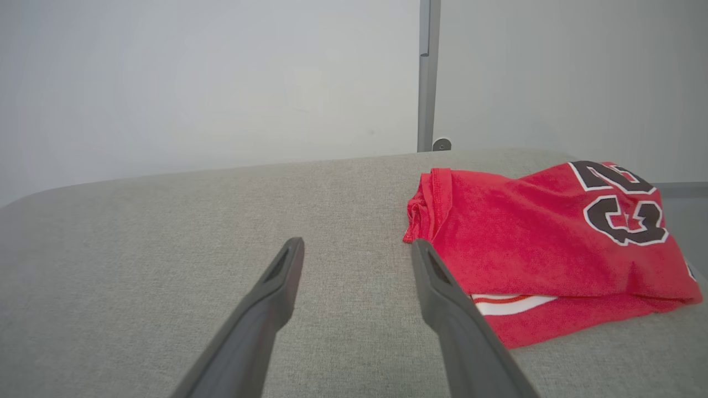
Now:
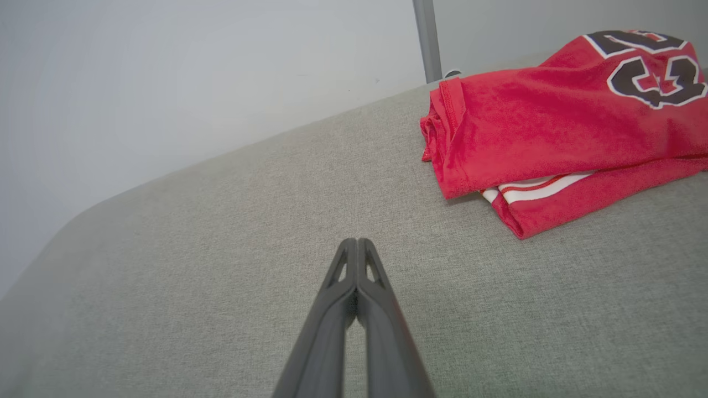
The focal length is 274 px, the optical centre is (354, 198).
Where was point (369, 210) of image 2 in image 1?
[342, 284]
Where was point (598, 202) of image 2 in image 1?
[560, 328]
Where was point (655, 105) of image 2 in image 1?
[621, 241]
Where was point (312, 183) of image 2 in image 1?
[288, 237]
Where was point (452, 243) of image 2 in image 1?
[418, 343]
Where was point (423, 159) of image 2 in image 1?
[404, 240]
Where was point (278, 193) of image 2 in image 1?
[251, 239]
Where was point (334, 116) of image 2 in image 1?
[324, 164]
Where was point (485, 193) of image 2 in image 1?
hidden
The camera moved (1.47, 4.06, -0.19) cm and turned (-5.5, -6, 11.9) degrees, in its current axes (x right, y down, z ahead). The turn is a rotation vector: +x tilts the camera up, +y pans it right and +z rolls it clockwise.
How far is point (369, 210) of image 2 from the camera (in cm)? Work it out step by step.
Same point in image 1: (342, 284)
Lens distortion: small
Without the rotation = (342, 284) rotated by (5.5, 6, -11.9) degrees = (385, 254)
Shift in y = 254 − 210 = 44 px
Pixels from centre = 254 − 198 = 56 px
Depth = (focal length × move down − pixels from centre × move ahead) ÷ shift = (274 × 4.06 − 56 × (-0.19)) ÷ 44 = (1112.44 − (-10.64)) ÷ 44 = 1123.08 ÷ 44 = 25.5 cm
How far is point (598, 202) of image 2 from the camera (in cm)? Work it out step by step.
Same point in image 1: (560, 328)
Lens distortion: too large to triangulate
Estimated depth ≈ 19.1 cm
